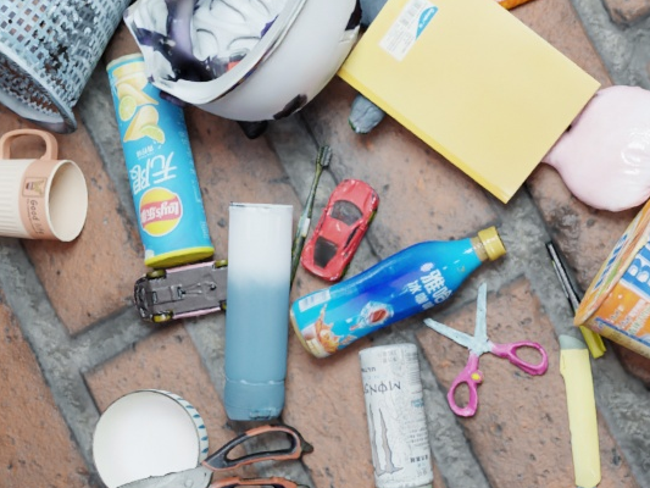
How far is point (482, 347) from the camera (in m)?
1.099
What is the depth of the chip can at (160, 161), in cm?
114.8
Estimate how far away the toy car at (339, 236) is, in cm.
113.0
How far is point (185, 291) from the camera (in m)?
1.139
